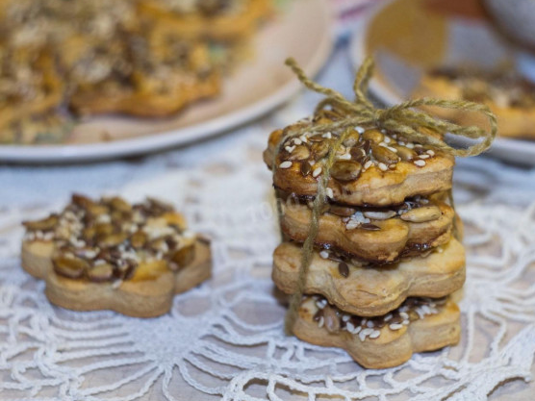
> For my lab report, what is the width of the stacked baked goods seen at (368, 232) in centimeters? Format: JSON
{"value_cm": 5.7}
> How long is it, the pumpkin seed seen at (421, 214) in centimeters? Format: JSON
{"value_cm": 1.2}
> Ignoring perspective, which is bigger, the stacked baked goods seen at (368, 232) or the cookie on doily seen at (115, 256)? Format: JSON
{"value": "stacked baked goods"}
